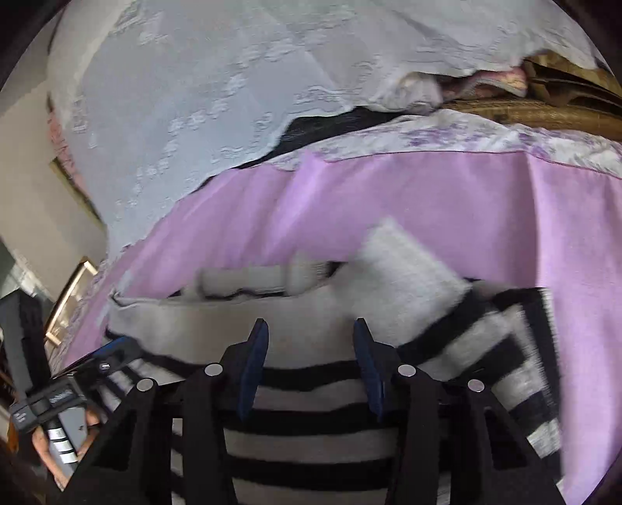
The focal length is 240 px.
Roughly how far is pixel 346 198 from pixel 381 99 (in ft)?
0.730

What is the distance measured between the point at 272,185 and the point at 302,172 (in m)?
0.079

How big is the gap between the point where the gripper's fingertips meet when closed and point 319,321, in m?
0.006

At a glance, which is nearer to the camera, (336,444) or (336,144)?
(336,444)

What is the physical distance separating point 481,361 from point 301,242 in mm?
170

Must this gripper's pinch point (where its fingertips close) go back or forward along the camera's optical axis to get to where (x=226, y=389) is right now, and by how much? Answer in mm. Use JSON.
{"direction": "back", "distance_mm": 60}

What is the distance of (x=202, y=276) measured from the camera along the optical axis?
0.755 feet

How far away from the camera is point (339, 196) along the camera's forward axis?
0.219 meters

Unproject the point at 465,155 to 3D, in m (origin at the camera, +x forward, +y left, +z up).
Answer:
(0.160, -0.132, 0.094)

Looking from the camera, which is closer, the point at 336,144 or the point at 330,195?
the point at 330,195

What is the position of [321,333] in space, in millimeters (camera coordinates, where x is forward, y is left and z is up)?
(128, -5, -38)

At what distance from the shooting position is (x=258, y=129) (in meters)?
0.397

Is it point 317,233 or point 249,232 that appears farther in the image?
point 249,232

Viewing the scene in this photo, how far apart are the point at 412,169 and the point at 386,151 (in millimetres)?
50

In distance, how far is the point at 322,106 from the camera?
0.342 metres

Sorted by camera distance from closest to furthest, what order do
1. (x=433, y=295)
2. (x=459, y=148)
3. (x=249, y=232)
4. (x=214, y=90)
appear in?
(x=433, y=295)
(x=459, y=148)
(x=249, y=232)
(x=214, y=90)

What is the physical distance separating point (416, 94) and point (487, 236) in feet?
0.906

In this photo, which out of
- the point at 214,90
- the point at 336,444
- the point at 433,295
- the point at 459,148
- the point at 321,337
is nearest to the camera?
the point at 336,444

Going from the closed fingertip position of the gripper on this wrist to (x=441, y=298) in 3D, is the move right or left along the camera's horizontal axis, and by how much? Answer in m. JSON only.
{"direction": "right", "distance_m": 0.060}

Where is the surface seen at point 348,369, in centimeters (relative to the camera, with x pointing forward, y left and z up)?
(10.7, -1.7, -5.1)

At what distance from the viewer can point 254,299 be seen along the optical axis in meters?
0.185

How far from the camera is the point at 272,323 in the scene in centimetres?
14.6

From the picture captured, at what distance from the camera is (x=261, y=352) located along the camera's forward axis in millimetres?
99

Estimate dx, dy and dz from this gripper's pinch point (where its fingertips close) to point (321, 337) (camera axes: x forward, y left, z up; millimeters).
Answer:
(-3, -4, -3)

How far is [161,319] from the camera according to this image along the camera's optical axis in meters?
0.200

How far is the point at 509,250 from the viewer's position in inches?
4.38
